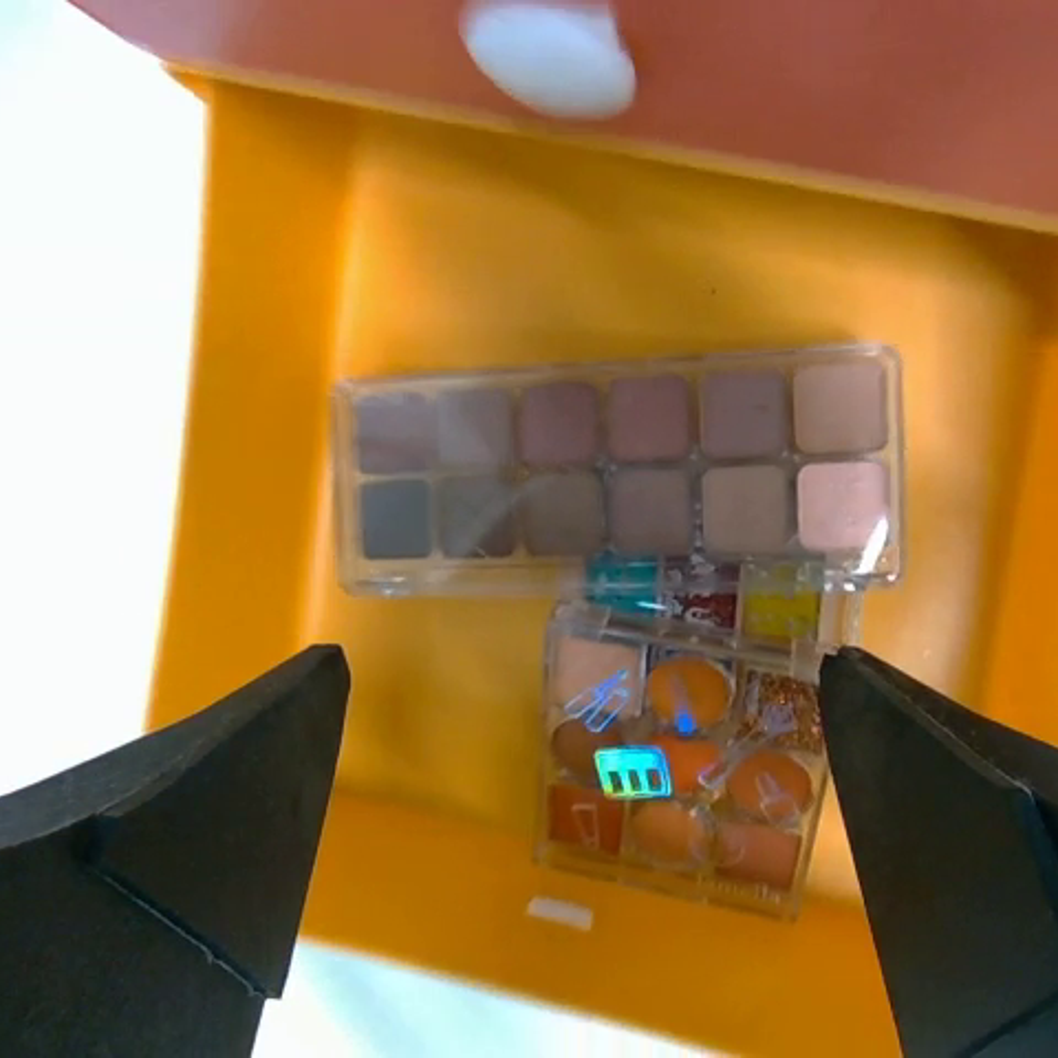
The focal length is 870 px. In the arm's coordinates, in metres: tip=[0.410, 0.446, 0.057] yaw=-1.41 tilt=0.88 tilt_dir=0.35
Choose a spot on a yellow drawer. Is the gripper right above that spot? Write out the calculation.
Yellow drawer: at (384, 243)
Going straight down, the gripper lands at: (626, 637)
Gap right in the image: about -0.064 m
Gap up in the image: about 0.097 m
Image right, in the arm's axes = (cos(yaw), sin(yaw)) = (cos(-1.41), sin(-1.41)) = (0.160, -0.987)
Image up, in the arm's axes = (-sin(yaw), cos(yaw)) = (0.987, 0.160)
Move = gap right * image right + gap up * image up = -0.064 * (0.160, -0.987) + 0.097 * (0.987, 0.160) = (0.085, 0.079) m
New position = tip + move = (0.410, 0.446) + (0.085, 0.079) = (0.495, 0.525) m
Length of the move = sqrt(0.085^2 + 0.079^2) = 0.116 m
Lined up (within 0.02 m)? 0.116 >= 0.02, so no
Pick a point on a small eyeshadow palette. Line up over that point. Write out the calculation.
Small eyeshadow palette: at (486, 483)
Going straight down, the gripper lands at: (626, 637)
Gap right in the image: about -0.032 m
Gap up in the image: about 0.035 m
Image right, in the arm's axes = (cos(yaw), sin(yaw)) = (cos(-1.41), sin(-1.41)) = (0.160, -0.987)
Image up, in the arm's axes = (-sin(yaw), cos(yaw)) = (0.987, 0.160)
Move = gap right * image right + gap up * image up = -0.032 * (0.160, -0.987) + 0.035 * (0.987, 0.160) = (0.029, 0.037) m
New position = tip + move = (0.410, 0.446) + (0.029, 0.037) = (0.439, 0.483) m
Length of the move = sqrt(0.029^2 + 0.037^2) = 0.047 m
Lined up to begin with (within 0.02 m)? 0.047 >= 0.02, so no
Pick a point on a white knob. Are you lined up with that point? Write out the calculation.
White knob: at (560, 56)
Going straight down, the gripper lands at: (626, 637)
Gap right in the image: about 0.006 m, after correcting for the viewing angle (in raw pixels, the point is left of the landing spot)
Gap up in the image: about 0.085 m
Image right, in the arm's axes = (cos(yaw), sin(yaw)) = (cos(-1.41), sin(-1.41)) = (0.160, -0.987)
Image up, in the arm's axes = (-sin(yaw), cos(yaw)) = (0.987, 0.160)
Move = gap right * image right + gap up * image up = 0.006 * (0.160, -0.987) + 0.085 * (0.987, 0.160) = (0.085, 0.008) m
New position = tip + move = (0.410, 0.446) + (0.085, 0.008) = (0.495, 0.454) m
Length of the move = sqrt(0.085^2 + 0.008^2) = 0.085 m
Lined up (within 0.02 m)? 0.085 >= 0.02, so no
